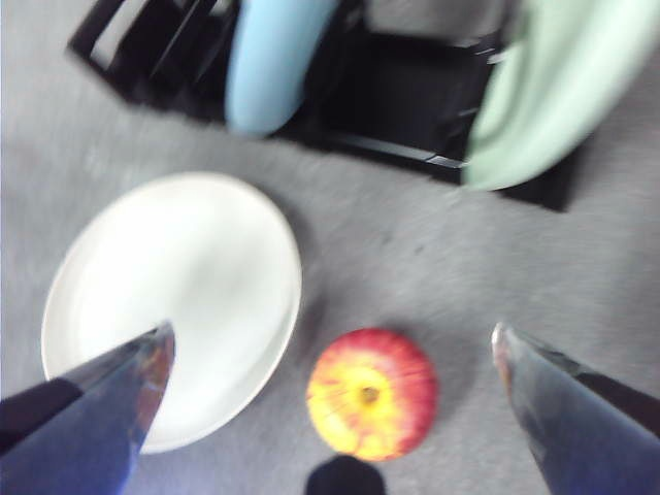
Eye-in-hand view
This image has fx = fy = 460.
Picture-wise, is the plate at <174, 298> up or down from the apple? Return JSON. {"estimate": "up"}
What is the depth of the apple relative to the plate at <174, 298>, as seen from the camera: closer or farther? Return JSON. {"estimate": "closer"}
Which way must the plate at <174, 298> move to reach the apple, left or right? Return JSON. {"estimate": "right"}
